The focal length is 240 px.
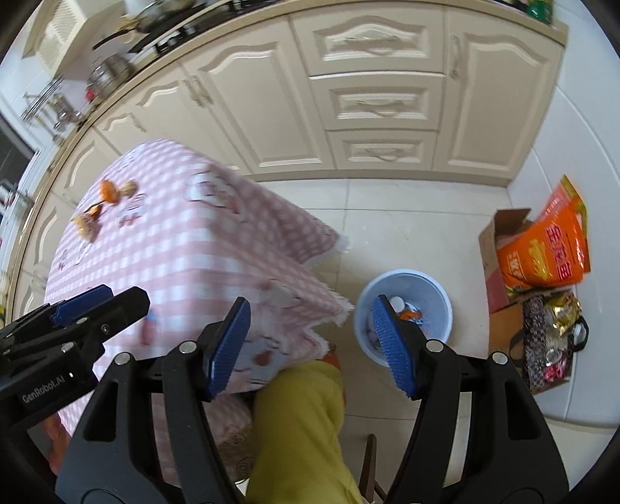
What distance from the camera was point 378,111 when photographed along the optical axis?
66.9cm

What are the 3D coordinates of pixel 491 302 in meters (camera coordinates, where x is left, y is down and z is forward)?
(-0.625, 0.221, 0.639)

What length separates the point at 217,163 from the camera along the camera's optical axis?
262 mm

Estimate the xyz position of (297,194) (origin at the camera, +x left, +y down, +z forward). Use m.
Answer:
(0.064, -0.201, 1.085)

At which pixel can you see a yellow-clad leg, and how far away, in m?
(302, 427), 0.257 m

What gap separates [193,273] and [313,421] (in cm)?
27.3

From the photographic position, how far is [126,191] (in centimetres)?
24.6

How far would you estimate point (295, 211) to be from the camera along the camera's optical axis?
0.366 m

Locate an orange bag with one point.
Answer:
(543, 248)

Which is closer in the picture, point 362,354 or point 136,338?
point 136,338

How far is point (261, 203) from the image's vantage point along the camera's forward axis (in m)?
0.317

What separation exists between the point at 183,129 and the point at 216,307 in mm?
990

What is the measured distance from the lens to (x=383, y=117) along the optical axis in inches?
27.09

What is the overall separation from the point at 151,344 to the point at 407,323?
18.4cm

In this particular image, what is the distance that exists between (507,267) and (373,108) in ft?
2.218

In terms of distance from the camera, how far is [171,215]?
20.3 cm

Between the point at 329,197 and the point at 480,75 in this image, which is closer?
the point at 480,75

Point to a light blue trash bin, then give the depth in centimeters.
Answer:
(422, 287), 58.1 centimeters

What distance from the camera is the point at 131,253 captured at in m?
0.201

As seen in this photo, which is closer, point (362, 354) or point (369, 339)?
point (369, 339)
